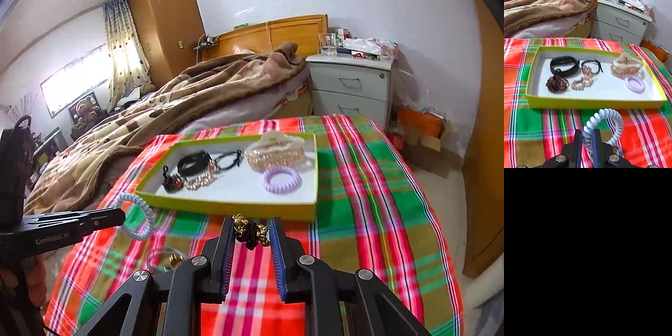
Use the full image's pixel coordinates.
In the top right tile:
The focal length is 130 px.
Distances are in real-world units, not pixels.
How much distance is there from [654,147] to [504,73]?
0.34 m

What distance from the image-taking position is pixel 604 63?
0.33 metres

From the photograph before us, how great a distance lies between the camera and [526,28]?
0.46m

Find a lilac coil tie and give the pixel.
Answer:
(634, 84)

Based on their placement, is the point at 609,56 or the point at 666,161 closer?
the point at 666,161

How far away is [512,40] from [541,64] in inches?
5.71

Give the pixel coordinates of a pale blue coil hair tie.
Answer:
[605,121]

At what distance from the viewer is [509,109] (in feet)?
0.62

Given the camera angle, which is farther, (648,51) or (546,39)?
(648,51)

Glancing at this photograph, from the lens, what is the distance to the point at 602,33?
0.94 m

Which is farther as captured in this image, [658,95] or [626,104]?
[658,95]

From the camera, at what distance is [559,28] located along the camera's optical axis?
0.59 meters

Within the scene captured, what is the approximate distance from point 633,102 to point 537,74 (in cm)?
19.7

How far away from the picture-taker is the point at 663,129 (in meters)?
0.23

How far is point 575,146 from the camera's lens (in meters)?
0.09

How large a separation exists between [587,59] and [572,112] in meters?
0.16

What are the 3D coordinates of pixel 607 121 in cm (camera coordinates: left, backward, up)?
(-3.4, -21.5, -6.5)

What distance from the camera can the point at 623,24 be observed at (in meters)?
0.84

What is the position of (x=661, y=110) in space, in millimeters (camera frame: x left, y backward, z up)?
(-172, -264, -58)

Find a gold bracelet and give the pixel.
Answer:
(581, 84)

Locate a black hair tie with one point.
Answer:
[592,65]

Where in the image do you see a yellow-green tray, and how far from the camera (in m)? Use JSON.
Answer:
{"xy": [592, 103], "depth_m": 0.210}

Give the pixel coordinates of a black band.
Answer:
(564, 65)
